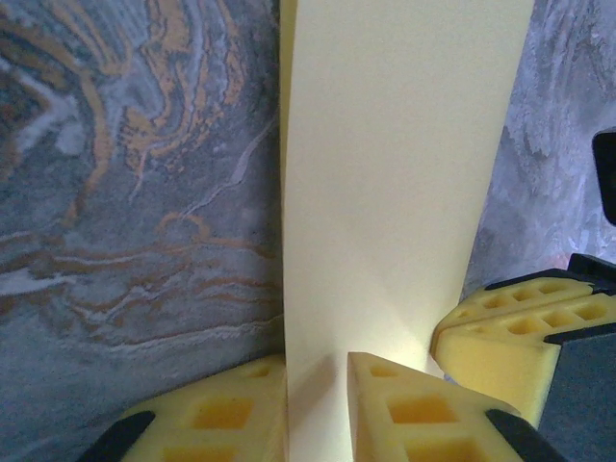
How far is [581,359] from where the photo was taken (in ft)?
0.386

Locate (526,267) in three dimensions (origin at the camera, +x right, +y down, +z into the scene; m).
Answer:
(0.117, 0.020, 0.206)

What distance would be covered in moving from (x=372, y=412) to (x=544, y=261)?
0.210 meters

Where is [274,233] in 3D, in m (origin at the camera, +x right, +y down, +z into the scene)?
(-0.008, 0.000, 0.082)

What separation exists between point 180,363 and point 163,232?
0.091ft

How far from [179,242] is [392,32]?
6.7 cm

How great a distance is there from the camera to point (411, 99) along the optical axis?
9.8cm

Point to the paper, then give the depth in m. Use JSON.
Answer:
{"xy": [385, 173], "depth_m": 0.099}

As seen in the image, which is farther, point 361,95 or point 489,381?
point 489,381

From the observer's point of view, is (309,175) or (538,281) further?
(538,281)

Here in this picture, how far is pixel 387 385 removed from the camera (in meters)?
0.072

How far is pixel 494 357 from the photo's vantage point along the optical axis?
128 millimetres

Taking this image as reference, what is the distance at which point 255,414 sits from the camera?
0.063 m

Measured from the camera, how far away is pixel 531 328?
132mm

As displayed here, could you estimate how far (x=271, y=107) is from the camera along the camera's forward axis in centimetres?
7.3

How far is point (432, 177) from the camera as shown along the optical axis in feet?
0.379

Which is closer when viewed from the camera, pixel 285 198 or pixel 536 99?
pixel 285 198

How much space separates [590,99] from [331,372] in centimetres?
21.0
